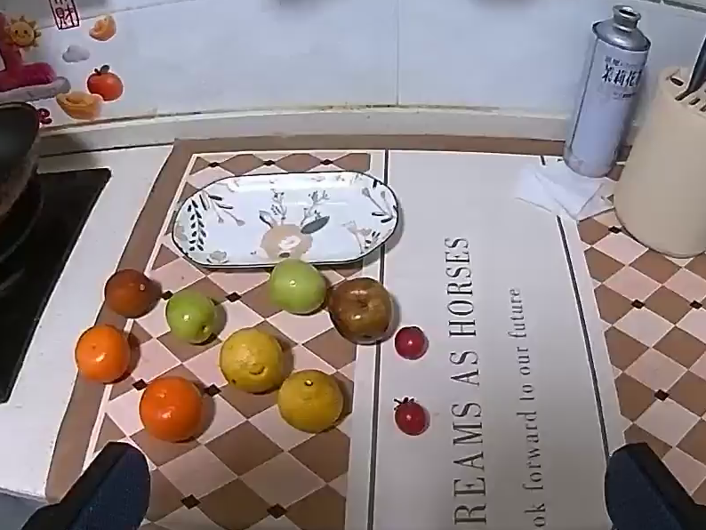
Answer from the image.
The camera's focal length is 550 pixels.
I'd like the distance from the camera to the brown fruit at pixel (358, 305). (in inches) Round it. about 21 inches
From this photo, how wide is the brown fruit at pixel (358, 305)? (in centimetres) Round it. about 6 centimetres
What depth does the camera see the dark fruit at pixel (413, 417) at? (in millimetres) about 500 millimetres
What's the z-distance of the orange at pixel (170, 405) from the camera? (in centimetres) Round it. about 48 centimetres
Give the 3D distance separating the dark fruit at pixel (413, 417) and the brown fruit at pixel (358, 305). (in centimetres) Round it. about 12 centimetres
